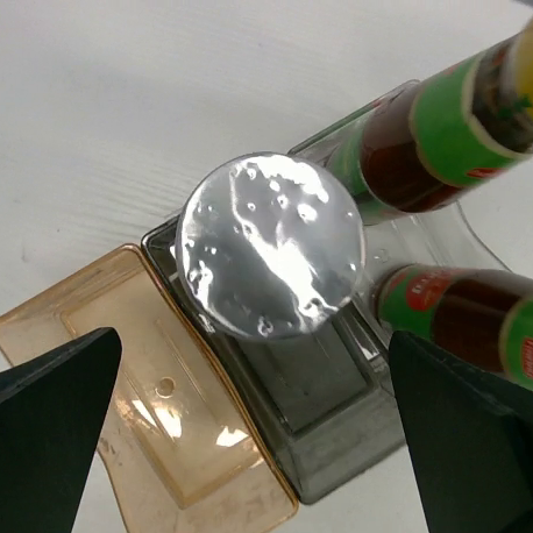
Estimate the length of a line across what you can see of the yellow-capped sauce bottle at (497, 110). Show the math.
True span ≈ 3.2 cm
Edge pixels: (472, 56), (521, 160)
Span in pixels = √((521 - 472)² + (160 - 56)²) = 115 px
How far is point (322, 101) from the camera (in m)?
0.29
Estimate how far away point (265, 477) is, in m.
0.27
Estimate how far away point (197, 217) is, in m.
0.13
